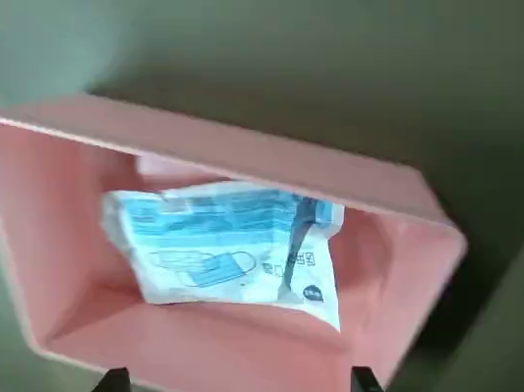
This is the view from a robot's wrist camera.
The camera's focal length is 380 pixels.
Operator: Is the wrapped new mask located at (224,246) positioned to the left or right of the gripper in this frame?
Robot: left
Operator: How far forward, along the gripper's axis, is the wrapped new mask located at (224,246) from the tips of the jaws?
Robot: 19.5 centimeters
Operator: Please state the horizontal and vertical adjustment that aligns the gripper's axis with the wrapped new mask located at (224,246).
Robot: 2.9 centimeters to the left; 2.4 centimeters up
